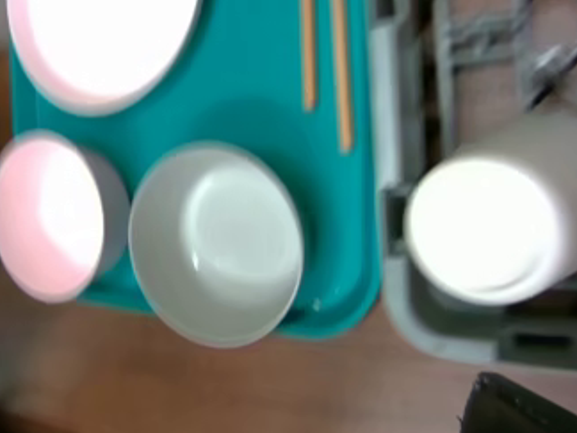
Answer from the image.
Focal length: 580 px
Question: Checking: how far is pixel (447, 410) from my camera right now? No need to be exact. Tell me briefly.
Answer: The depth is 35 centimeters.

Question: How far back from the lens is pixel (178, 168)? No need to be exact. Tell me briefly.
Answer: It's about 36 centimeters away.

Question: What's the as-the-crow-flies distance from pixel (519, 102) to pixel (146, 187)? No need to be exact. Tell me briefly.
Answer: Around 21 centimeters.

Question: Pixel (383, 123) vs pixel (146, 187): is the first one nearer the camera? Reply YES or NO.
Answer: YES

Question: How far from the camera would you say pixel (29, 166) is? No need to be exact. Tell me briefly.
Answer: 42 centimeters, roughly.

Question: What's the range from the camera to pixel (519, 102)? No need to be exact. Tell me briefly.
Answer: Its depth is about 31 centimeters.

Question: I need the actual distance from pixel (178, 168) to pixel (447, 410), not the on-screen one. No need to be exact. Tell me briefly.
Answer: 21 centimeters

